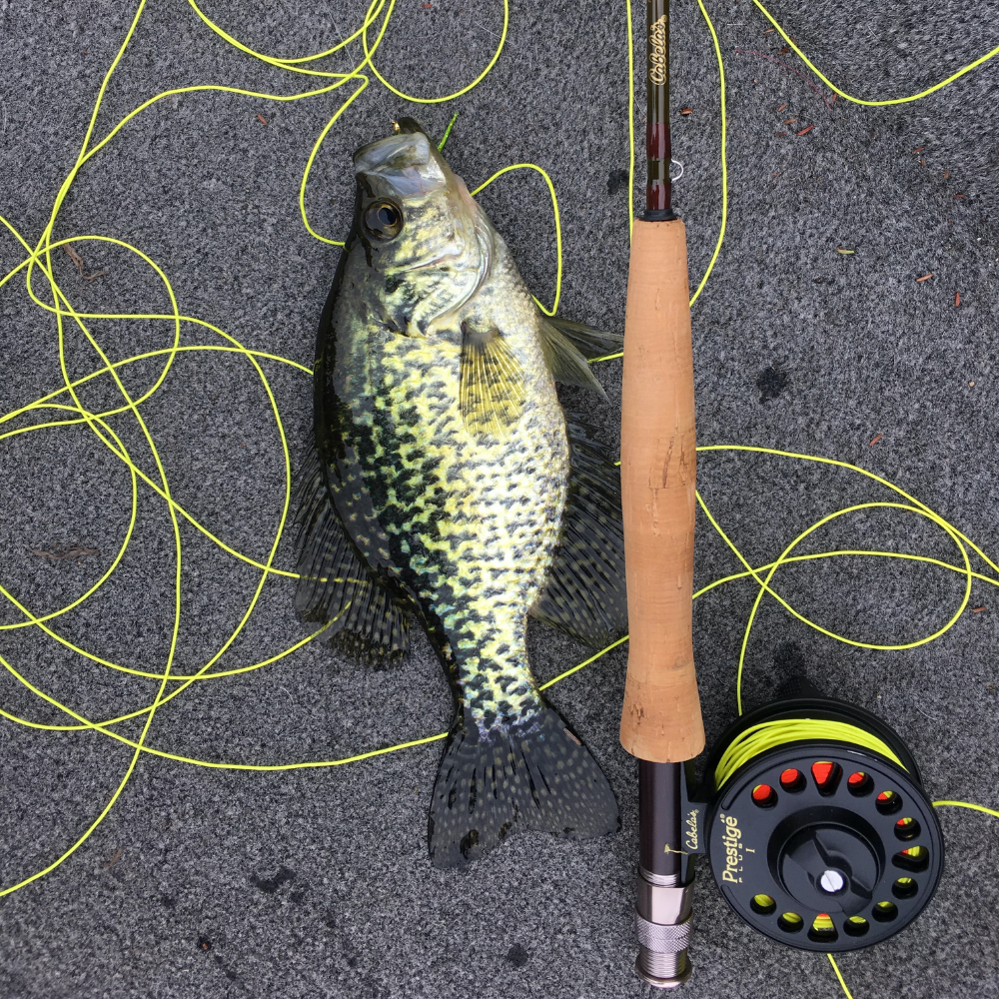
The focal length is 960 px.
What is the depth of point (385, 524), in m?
0.318
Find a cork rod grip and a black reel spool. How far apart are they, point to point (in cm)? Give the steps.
Cork rod grip: pixel (660, 499), depth ≈ 28.3 cm
Black reel spool: pixel (819, 831), depth ≈ 29.9 cm
Offset across the image ≈ 11.5 cm
Depth offset = 29.9 - 28.3 = 1.6 cm
Distance = √(offset across the image² + depth offset²) = √(11.5² + 1.6²) = 11.6 cm
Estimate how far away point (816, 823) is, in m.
0.300
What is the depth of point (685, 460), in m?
0.281
